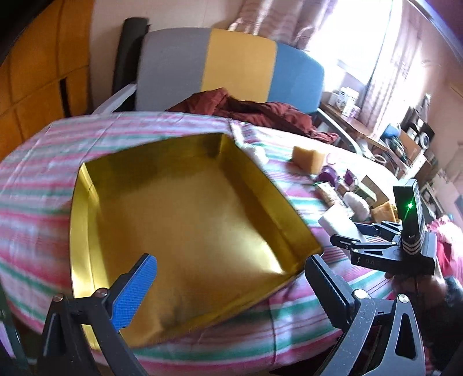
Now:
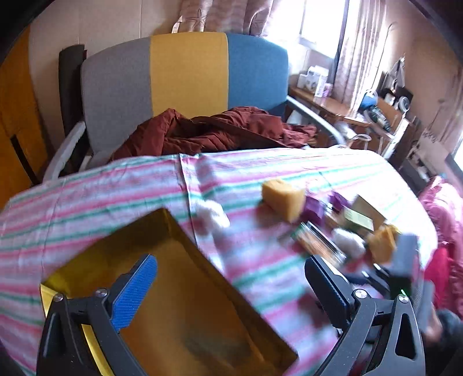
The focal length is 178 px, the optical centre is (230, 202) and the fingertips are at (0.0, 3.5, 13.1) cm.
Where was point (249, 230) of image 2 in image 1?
[280, 171]
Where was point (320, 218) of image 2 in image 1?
[335, 183]
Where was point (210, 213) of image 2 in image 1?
[254, 151]
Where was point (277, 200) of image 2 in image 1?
[304, 157]
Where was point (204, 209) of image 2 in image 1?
[249, 147]
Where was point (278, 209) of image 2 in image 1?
[304, 165]
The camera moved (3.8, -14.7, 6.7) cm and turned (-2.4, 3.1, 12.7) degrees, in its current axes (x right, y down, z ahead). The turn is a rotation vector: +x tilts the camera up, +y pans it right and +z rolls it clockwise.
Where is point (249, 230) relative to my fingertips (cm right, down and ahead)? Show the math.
Match in image 1: (280, 171)
Lens distortion: small
With the camera's turn undone = (280, 171) rotated by (2.4, -3.1, -12.7) degrees = (261, 155)
Parallax in y = 155 - 230 = -75 px
Pixels from centre = 155 - 202 = -47 px
Depth = (focal length * move down - pixels from centre * move ahead) / parallax = (178 * (-14.7) - (-47) * 6.7) / (-75) = (-2616.6 - (-314.9)) / (-75) = -2301.7 / (-75) = 30.7 cm
Right of the camera = (x - centre x) * depth / focal length = (249 - 230) * 30.7 / 178 = 3.3 cm
Down from the camera = (y - centre y) * depth / focal length = (230 - 202) * 30.7 / 178 = 4.8 cm
From the fingertips = (right, down, depth) - fingertips = (3.3, 4.8, 30.7) - (0.0, 3.5, 13.1) = (3.3, 1.3, 17.6) cm
Would closing now pinch that exact spot? no
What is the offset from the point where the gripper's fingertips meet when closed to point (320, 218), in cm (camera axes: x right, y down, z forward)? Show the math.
Match in image 1: (335, 183)
Lens distortion: too large to triangulate
Depth by eye ~ 31.1 cm
Right of the camera ~ 17.4 cm
Down from the camera ~ 3.1 cm
From the fingertips = (right, down, depth) - fingertips = (17.4, 3.1, 31.1) - (0.0, 3.5, 13.1) = (17.4, -0.4, 18.0) cm
Would closing now pinch that exact spot? no
